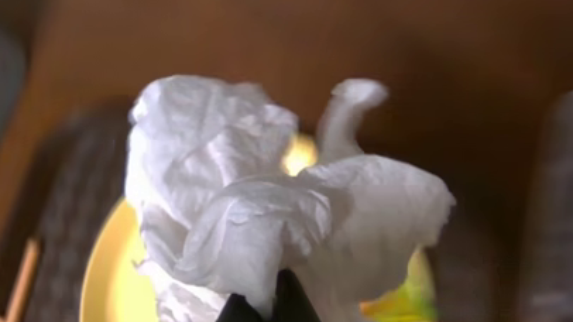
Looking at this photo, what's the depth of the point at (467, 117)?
approximately 279 millimeters

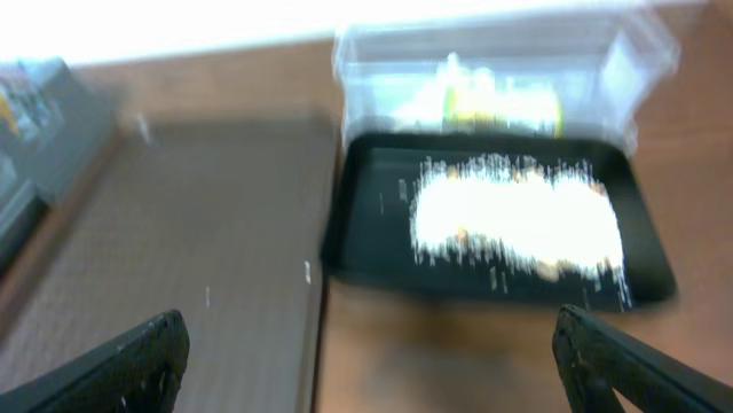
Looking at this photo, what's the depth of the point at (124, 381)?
approximately 74 millimeters

